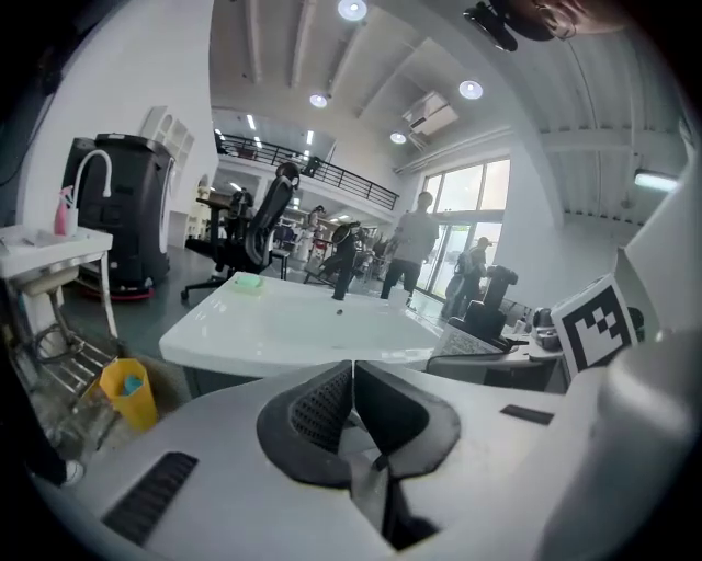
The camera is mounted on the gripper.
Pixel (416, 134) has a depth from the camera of 425 cm.
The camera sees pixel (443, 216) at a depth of 466 cm.
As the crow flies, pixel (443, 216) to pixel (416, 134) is 300 cm.
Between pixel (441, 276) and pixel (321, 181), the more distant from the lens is pixel (321, 181).
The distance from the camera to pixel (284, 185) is 97 cm.
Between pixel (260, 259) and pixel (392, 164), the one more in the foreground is pixel (260, 259).
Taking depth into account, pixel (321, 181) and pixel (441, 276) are 515 cm apart.
